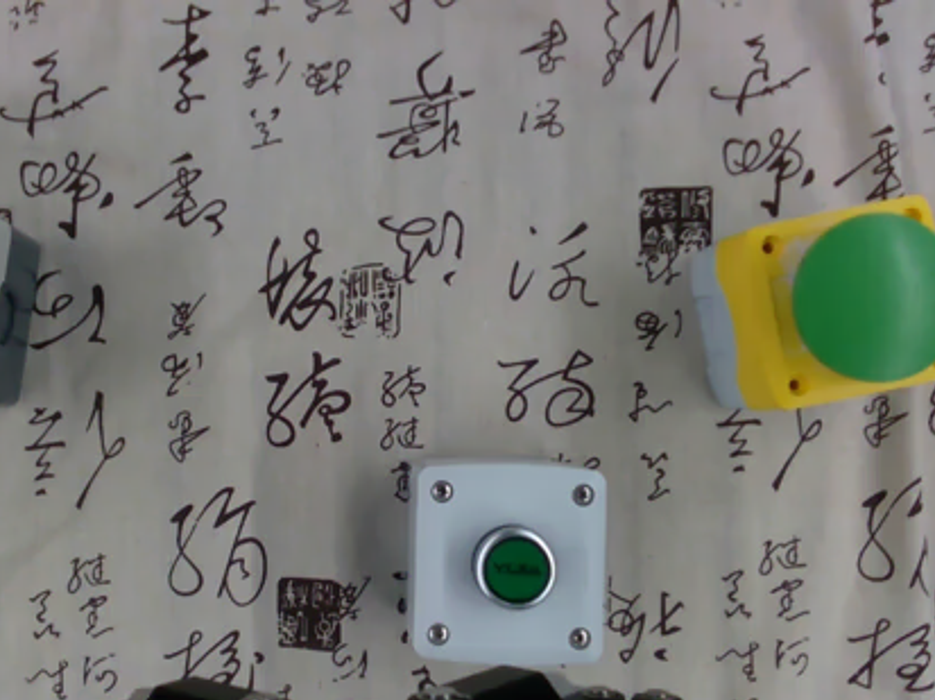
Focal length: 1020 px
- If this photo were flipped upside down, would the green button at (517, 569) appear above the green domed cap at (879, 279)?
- Yes.
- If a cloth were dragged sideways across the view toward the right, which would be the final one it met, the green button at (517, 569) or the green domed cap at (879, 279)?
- The green domed cap.
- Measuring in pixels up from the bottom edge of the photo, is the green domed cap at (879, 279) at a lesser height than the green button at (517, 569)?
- No.
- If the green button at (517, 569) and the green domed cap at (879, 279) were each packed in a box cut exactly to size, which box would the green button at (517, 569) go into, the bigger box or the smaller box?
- The smaller box.
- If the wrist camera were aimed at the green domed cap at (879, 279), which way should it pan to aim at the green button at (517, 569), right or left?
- Left.
